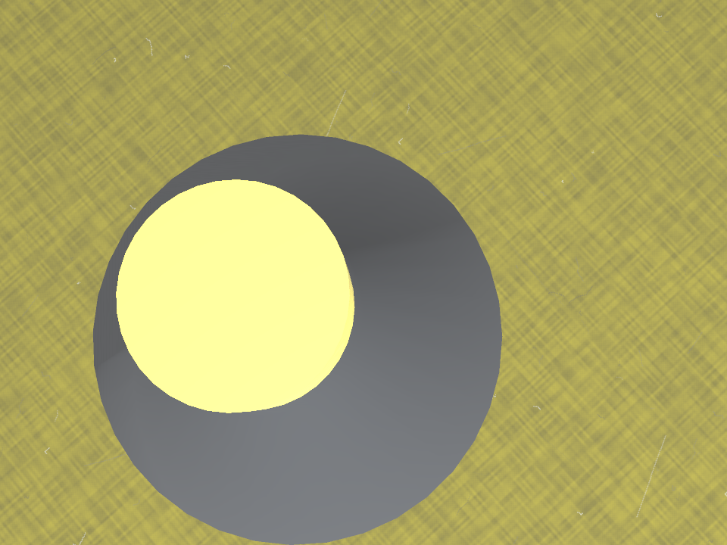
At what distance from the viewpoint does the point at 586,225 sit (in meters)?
0.428

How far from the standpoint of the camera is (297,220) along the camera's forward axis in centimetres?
11.6

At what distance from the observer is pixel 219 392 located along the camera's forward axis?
0.372 feet

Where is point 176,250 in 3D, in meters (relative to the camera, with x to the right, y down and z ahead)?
(-0.024, -0.003, 0.116)

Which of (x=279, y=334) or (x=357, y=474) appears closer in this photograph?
(x=279, y=334)

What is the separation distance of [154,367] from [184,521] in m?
0.324

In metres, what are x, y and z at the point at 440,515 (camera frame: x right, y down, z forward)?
(0.035, 0.112, 0.413)

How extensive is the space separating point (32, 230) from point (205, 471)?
308 mm

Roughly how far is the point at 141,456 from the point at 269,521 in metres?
0.029

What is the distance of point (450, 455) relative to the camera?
18.3 cm

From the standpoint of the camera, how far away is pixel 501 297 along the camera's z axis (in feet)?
1.395

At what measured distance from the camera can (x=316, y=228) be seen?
116mm

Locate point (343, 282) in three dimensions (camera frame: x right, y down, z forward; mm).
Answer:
(-3, 1, 115)

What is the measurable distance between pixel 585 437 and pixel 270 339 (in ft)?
1.081

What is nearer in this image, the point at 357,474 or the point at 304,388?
the point at 304,388

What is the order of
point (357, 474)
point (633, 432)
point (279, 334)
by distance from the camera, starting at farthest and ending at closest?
point (633, 432)
point (357, 474)
point (279, 334)

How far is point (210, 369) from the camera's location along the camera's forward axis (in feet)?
0.373

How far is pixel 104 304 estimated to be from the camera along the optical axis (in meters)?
0.186

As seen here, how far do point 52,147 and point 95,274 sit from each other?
0.067m

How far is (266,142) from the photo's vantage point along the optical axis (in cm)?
19.3

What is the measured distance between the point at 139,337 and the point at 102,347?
7.4 centimetres

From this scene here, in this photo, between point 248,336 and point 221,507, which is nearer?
point 248,336

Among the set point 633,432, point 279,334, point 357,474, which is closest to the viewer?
point 279,334
